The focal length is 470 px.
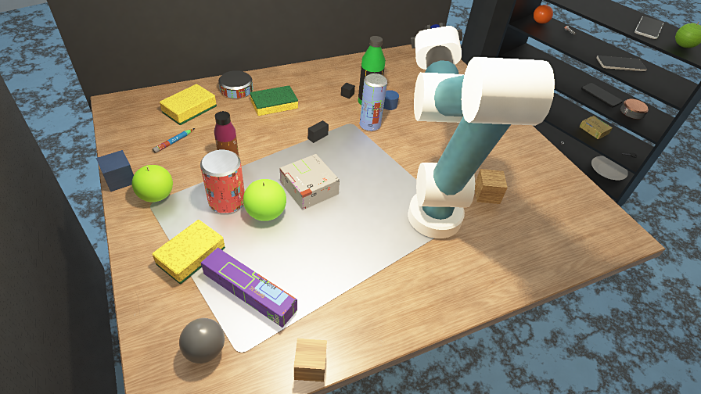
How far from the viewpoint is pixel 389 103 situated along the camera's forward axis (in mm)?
1204

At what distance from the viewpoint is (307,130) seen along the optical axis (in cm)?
113.8

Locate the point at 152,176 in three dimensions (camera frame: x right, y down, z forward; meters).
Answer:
(-0.379, -0.040, 0.900)

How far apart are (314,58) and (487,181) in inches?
25.77

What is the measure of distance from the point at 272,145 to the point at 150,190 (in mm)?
298

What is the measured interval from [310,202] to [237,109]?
37.8cm

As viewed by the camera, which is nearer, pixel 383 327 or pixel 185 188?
pixel 383 327

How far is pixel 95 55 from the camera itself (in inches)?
43.50

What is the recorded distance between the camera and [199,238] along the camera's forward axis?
848mm

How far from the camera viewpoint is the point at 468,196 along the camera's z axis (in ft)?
2.830

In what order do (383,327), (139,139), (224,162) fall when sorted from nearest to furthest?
(383,327) < (224,162) < (139,139)

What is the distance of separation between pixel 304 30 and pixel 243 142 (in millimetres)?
400

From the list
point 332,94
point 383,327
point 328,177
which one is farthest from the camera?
point 332,94

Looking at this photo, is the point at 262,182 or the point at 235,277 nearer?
the point at 235,277

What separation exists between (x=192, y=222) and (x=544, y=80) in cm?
66.9

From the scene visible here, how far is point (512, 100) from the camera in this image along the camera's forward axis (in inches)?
22.81

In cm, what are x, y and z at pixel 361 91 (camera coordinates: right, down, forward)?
(2.7, -26.9, 119.9)

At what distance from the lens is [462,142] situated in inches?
27.76

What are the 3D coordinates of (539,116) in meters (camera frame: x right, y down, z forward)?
(0.241, -0.102, 0.598)

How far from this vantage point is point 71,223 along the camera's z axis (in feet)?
4.401

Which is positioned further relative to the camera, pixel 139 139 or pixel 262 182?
pixel 139 139

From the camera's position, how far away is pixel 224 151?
0.899 m

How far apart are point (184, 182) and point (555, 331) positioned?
1290 mm
